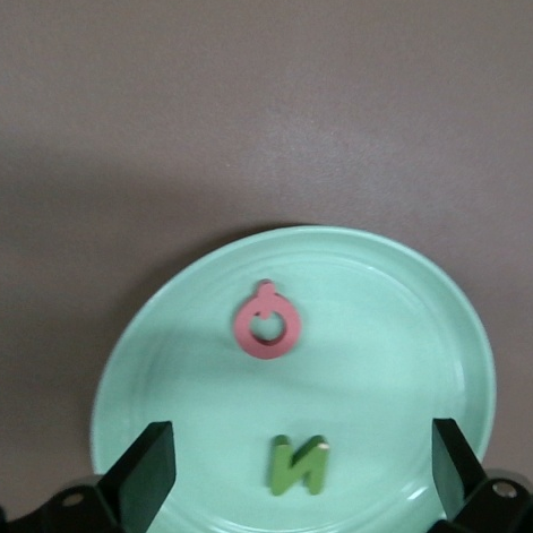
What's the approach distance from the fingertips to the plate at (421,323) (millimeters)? 79
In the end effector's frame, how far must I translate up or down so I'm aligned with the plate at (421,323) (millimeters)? 20 up
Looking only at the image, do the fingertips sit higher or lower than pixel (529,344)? lower
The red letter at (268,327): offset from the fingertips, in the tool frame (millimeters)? 20 left; 23 up; 61 forward
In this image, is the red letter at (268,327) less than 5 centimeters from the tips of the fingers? no
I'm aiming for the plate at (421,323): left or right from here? right
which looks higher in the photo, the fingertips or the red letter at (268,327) the red letter at (268,327)
